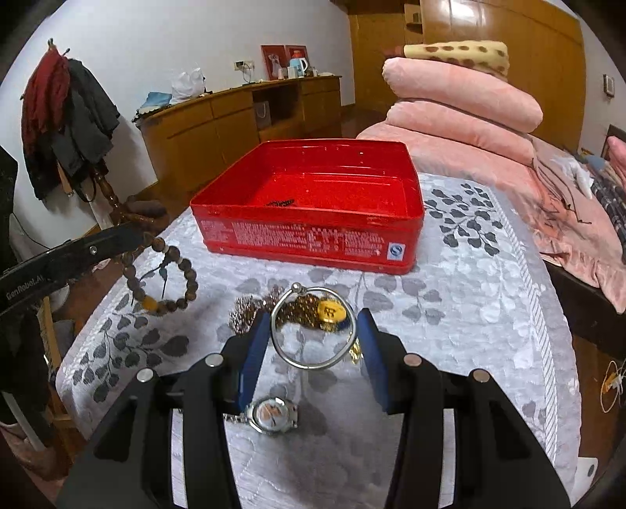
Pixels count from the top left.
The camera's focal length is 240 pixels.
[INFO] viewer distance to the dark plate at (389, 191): Not visible.
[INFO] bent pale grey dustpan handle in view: No.
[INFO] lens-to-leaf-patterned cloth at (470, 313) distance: 185 mm.
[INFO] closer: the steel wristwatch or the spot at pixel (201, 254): The steel wristwatch.
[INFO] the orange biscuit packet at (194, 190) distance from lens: No orange biscuit packet in this image.
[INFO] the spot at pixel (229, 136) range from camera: 1516 mm.
